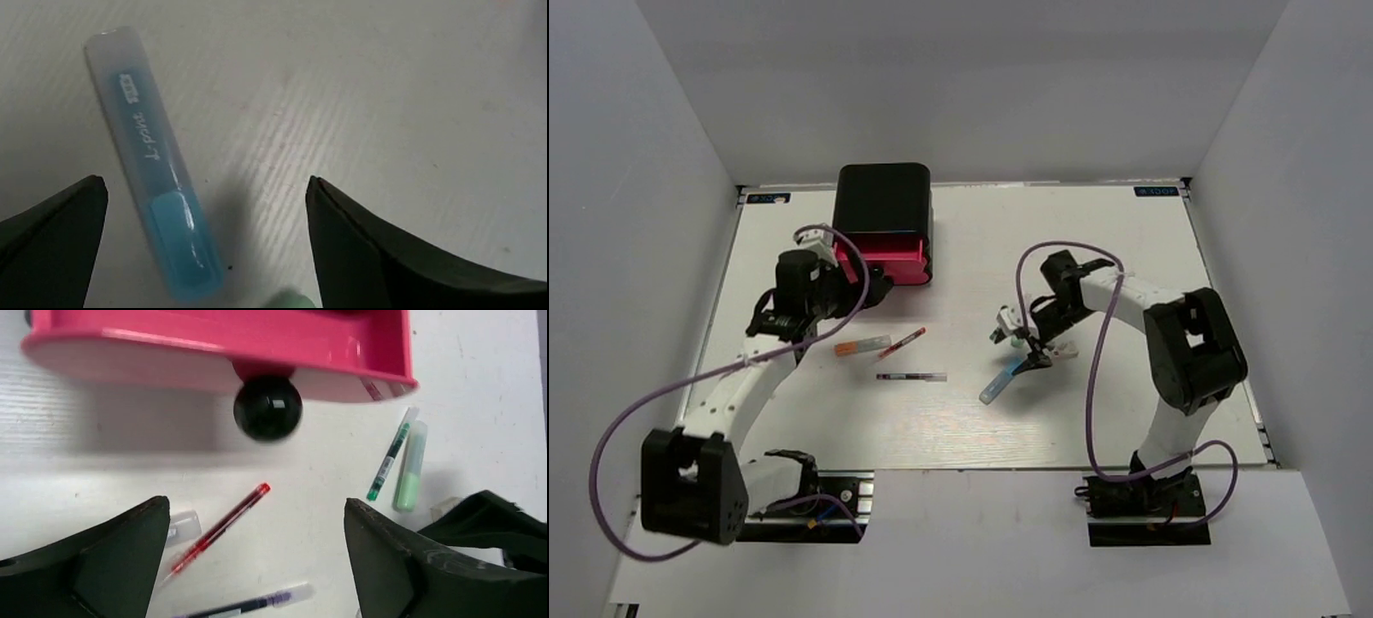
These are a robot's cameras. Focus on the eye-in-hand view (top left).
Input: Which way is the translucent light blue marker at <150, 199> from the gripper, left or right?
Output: left
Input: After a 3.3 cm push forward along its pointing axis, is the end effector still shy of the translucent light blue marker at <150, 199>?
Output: No.
